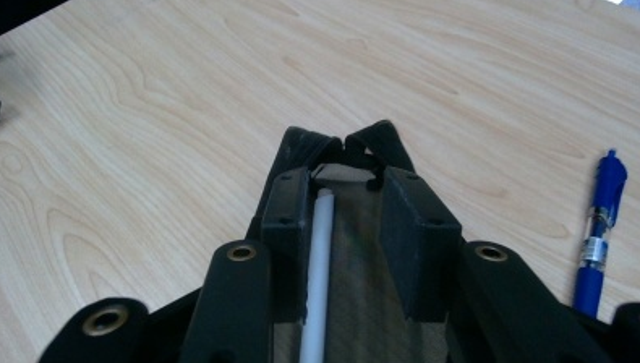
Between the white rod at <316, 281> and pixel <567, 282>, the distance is 0.146 metres.
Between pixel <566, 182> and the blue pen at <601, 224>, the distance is 0.037 metres.
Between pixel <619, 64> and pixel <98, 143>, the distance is 0.432 metres.
